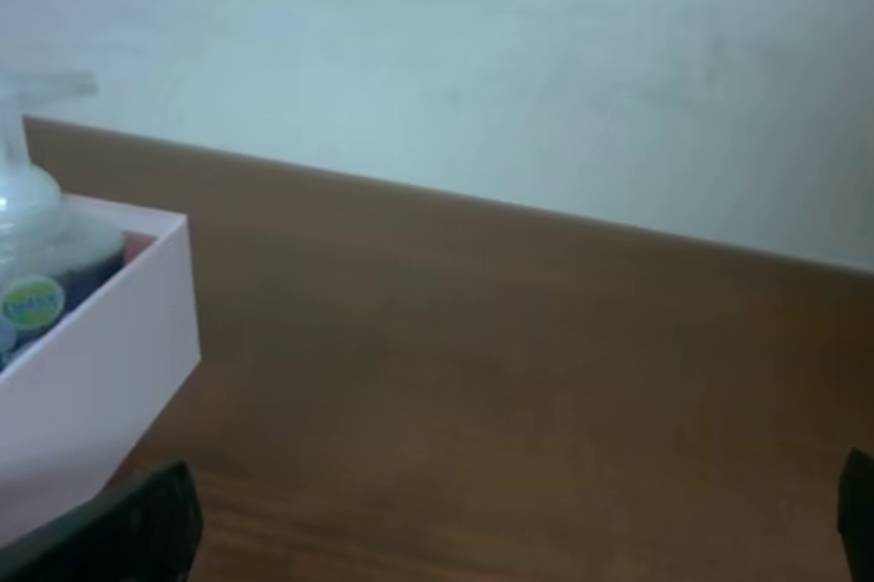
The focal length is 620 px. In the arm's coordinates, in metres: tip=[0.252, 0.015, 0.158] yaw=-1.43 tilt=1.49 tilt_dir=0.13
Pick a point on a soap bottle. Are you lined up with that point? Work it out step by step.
Soap bottle: at (8, 259)
Going straight down, the gripper lands: below the image
Gap right in the image ≈ -0.181 m
Gap up in the image ≈ 0.142 m
Image right, in the arm's axes = (cos(yaw), sin(yaw)) = (cos(-1.43), sin(-1.43)) = (0.140, -0.990)
Image up, in the arm's axes = (-sin(yaw), cos(yaw)) = (0.990, 0.140)
Move = gap right · image right + gap up · image up = -0.181 · (0.140, -0.990) + 0.142 · (0.990, 0.140) = (0.115, 0.199) m
Target = tip + move = (0.252, 0.015) + (0.115, 0.199) = (0.367, 0.214) m
Length of the move = √(0.115² + 0.199²) = 0.230 m
Lined up (within 0.02 m)? 0.230 ≥ 0.02, so no
